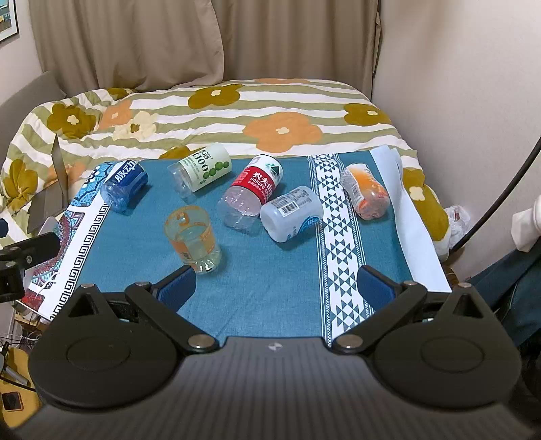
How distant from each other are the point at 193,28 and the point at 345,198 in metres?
1.279

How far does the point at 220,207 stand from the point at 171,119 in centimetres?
85.1

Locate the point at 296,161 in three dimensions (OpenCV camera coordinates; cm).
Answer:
(4.4, -9.3, 50.0)

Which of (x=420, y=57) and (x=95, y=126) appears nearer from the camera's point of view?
(x=420, y=57)

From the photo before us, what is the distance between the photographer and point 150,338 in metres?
0.053

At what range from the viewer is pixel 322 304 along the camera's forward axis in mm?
304

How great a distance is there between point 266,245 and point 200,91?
108.3 centimetres

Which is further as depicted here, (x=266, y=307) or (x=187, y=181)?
(x=187, y=181)

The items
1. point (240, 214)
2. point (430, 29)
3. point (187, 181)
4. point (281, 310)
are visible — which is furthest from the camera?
point (430, 29)

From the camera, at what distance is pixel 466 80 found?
581 millimetres

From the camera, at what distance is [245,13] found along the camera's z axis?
1.087 m

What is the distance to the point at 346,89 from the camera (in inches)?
47.80

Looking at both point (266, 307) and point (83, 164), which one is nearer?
point (266, 307)

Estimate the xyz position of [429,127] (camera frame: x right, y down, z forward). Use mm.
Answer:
(641, -331, 864)

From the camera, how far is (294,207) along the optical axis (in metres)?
0.342

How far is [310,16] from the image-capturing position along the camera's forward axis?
43.81 inches

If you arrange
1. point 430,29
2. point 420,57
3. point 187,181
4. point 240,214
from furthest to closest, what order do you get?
point 420,57 > point 430,29 > point 187,181 > point 240,214

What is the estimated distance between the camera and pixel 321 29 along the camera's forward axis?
1.168 meters

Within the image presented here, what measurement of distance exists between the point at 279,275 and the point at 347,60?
146.0cm

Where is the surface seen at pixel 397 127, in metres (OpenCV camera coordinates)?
(0.628, -0.410, 1.137)

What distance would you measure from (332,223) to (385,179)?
14.8 cm

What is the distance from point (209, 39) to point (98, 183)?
1026 millimetres

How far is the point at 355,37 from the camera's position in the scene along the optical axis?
46.77 inches
